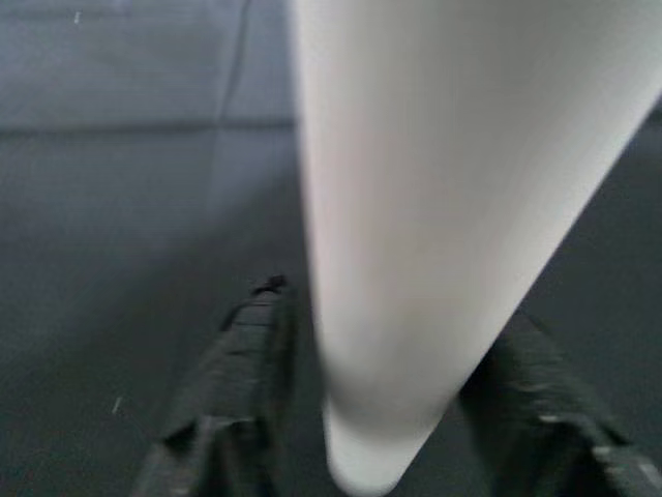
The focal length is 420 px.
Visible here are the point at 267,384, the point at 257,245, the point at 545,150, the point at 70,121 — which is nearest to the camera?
the point at 545,150

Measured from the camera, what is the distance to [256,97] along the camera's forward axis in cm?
28.5

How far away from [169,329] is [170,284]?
0.076ft

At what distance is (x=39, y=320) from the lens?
0.166 m

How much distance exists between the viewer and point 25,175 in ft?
0.760

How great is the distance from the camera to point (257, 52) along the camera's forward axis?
0.331m

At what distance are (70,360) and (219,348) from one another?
0.381ft

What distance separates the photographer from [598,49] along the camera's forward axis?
0.035m

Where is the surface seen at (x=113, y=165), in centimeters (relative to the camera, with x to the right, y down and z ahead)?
(-12.3, -4.5, 23.8)

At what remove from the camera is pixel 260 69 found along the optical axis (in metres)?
0.312

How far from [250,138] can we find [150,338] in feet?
0.454

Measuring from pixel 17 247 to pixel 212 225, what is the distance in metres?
0.089

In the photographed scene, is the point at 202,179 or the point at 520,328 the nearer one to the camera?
the point at 520,328

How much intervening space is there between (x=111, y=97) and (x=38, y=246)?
5.45 inches

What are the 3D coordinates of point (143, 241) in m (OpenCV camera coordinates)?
(-0.088, -0.001, 0.197)

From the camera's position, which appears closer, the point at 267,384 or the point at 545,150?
the point at 545,150

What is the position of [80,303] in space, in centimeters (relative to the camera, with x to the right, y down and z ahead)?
(-10.2, 2.4, 17.2)

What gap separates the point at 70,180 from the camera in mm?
228

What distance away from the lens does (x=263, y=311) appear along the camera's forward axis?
0.080m

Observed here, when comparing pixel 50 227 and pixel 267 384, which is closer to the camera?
pixel 267 384

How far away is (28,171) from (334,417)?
23.5cm

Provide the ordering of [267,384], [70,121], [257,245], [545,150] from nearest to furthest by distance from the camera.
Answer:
[545,150] → [267,384] → [257,245] → [70,121]

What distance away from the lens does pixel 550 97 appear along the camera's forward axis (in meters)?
0.039
